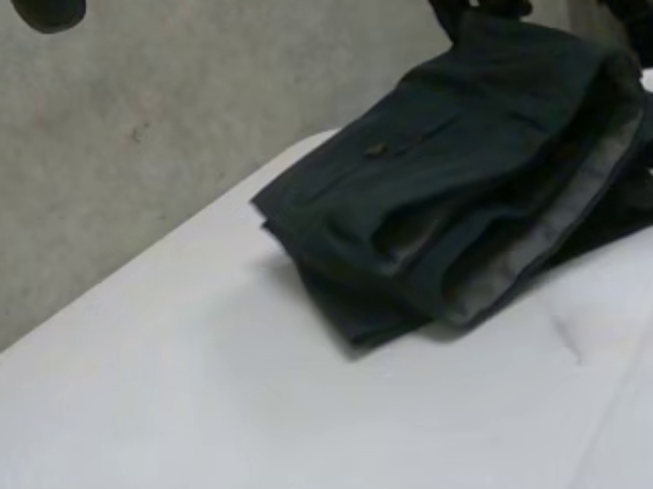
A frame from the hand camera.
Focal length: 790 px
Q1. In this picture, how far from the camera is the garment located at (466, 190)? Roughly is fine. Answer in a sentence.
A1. The garment located at (466, 190) sits 0.42 m from the camera.

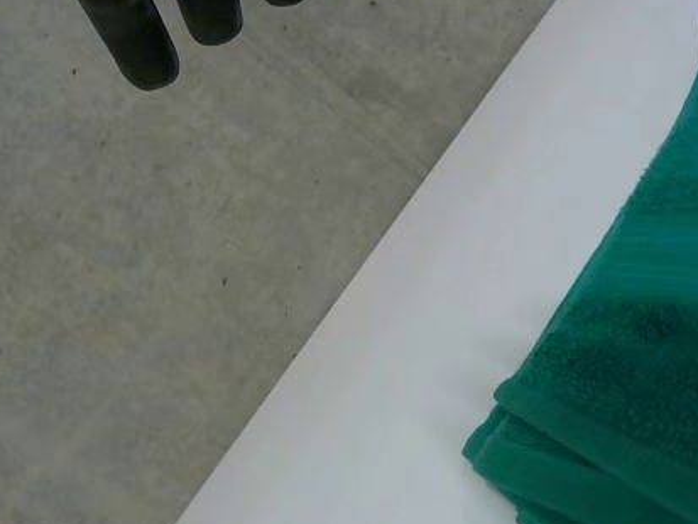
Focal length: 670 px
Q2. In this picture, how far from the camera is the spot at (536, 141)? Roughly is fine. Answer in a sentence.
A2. The spot at (536, 141) sits 0.48 m from the camera.

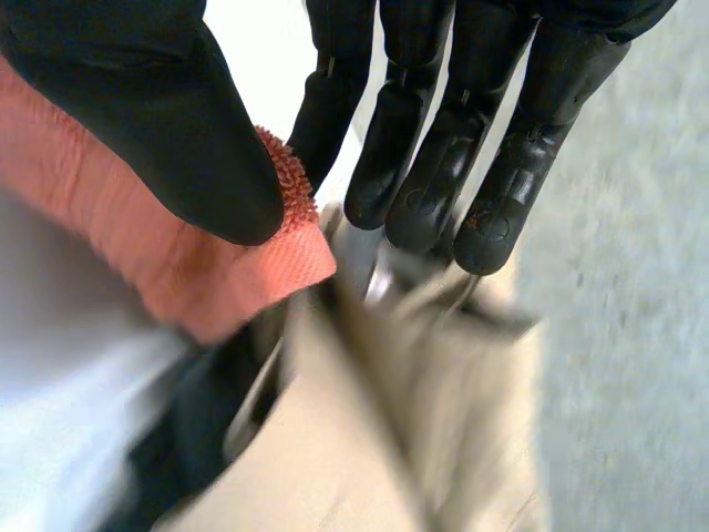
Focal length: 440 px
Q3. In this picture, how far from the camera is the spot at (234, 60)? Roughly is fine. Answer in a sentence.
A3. The spot at (234, 60) sits 0.35 m from the camera.

